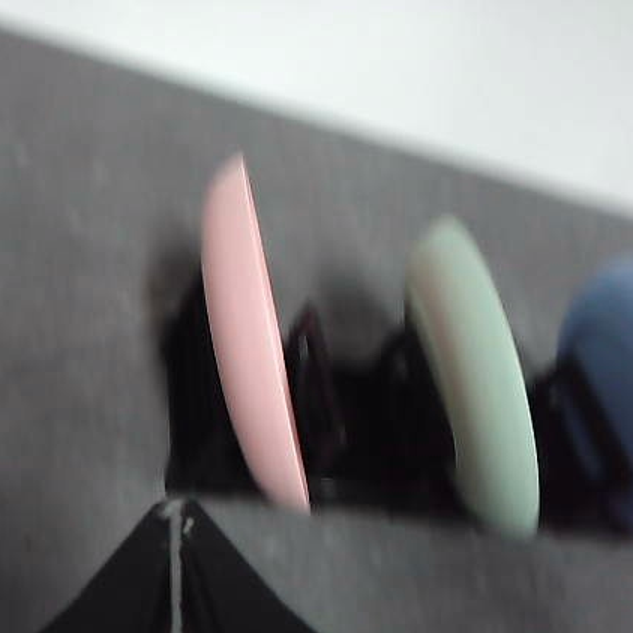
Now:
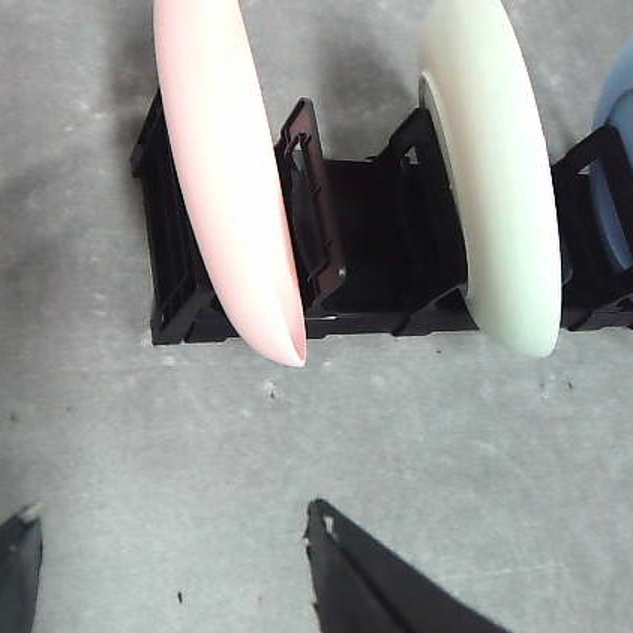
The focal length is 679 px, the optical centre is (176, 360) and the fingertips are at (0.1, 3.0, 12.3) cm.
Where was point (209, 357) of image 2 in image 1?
[216, 508]
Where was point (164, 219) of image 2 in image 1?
[186, 390]
